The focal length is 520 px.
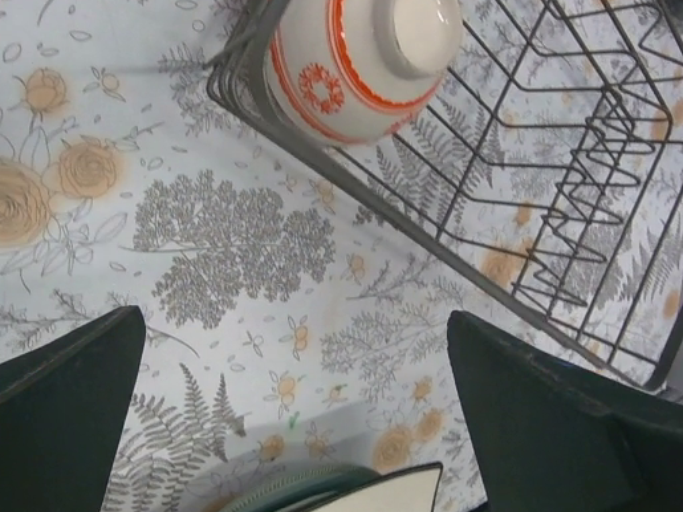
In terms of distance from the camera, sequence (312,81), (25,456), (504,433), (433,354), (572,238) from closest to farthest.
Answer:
(25,456) < (504,433) < (312,81) < (433,354) < (572,238)

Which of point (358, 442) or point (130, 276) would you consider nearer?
point (130, 276)

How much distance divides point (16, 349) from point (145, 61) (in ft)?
0.51

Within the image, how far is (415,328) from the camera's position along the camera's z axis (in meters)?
0.41

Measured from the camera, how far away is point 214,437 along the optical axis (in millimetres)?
316

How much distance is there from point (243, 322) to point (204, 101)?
0.427 ft

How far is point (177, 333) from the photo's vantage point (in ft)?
0.94

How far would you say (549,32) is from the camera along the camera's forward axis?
0.43 m

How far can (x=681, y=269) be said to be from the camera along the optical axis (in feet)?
2.23

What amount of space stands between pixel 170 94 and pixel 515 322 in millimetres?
362

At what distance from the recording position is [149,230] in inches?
10.53

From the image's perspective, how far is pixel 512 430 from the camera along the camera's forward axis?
0.11m

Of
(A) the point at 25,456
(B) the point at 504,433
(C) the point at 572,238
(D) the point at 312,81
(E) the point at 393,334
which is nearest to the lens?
(A) the point at 25,456

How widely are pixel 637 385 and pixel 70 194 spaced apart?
2.164ft

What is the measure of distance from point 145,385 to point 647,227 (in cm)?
56.2

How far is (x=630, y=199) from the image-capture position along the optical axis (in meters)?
0.57

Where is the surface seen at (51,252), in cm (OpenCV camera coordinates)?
(-14.1, -0.2, 24.0)

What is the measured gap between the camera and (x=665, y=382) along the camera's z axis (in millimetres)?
735

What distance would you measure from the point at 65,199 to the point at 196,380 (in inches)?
5.00

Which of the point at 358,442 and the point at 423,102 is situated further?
the point at 358,442

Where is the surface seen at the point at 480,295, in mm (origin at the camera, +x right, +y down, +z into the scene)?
(116, 33, 448)

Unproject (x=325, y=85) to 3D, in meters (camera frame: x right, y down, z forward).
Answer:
(-0.008, -0.081, 0.249)

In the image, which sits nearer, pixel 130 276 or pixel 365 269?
pixel 130 276
